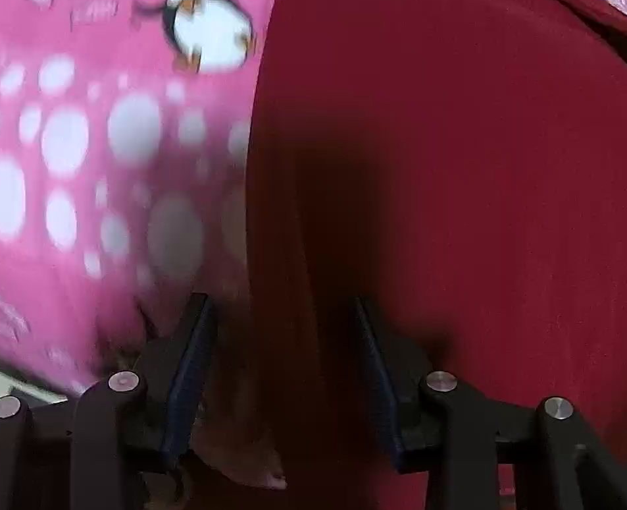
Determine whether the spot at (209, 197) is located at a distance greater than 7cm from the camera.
Yep
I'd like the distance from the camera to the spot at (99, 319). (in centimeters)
~12.0cm
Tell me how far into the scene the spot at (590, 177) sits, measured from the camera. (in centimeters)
~16.1cm
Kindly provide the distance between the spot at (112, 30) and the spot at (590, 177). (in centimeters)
~21.9cm
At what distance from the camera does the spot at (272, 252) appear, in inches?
~4.5in
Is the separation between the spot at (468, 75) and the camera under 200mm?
Yep
